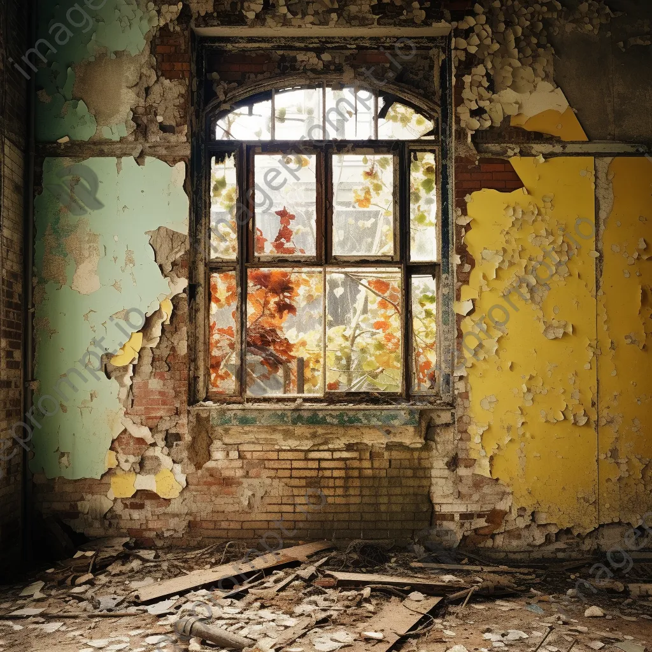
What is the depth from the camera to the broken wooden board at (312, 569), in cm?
321.5
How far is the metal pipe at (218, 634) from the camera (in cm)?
251.8
